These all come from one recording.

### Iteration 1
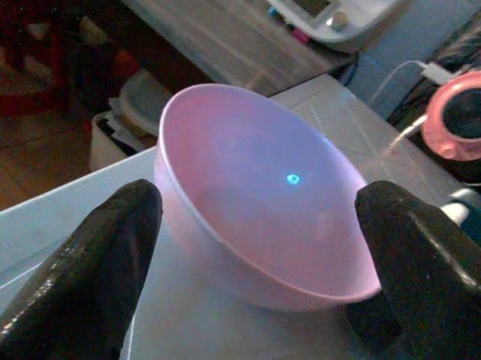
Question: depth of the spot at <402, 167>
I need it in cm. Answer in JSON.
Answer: {"estimate_cm": 46.4}


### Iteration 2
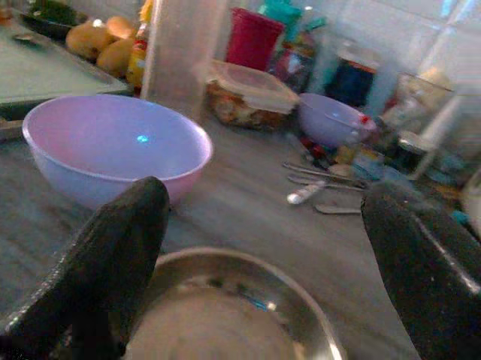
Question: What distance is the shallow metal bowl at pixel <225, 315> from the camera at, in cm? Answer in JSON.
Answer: {"estimate_cm": 20.3}

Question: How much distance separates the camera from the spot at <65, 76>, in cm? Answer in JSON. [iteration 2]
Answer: {"estimate_cm": 43.3}

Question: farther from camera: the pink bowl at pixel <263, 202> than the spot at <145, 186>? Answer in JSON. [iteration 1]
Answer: {"estimate": true}

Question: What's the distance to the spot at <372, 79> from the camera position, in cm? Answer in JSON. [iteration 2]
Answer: {"estimate_cm": 60.0}

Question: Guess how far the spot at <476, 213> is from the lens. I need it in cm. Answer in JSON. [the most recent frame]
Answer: {"estimate_cm": 41.7}

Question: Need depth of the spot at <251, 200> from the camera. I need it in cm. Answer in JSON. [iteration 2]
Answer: {"estimate_cm": 34.2}

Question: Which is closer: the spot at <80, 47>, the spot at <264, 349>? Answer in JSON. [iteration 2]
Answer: {"estimate": "spot at <264, 349>"}

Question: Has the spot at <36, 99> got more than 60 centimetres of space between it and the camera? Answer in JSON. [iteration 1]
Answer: {"estimate": true}

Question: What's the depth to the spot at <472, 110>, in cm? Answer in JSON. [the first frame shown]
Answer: {"estimate_cm": 50.2}

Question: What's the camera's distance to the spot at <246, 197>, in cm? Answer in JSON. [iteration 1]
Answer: {"estimate_cm": 22.4}

